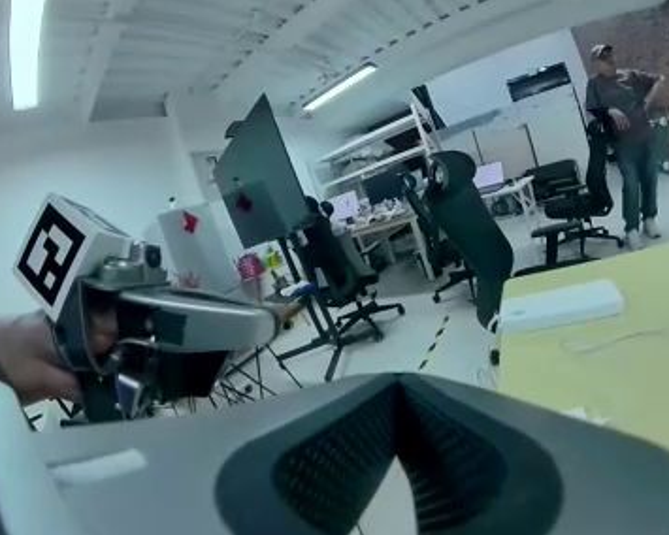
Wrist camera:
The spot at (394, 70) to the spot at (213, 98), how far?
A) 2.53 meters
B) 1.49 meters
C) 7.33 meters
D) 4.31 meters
A
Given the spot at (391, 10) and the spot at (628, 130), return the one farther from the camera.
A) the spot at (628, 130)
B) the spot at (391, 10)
B
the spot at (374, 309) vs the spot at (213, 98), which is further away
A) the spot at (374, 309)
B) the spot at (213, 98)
B
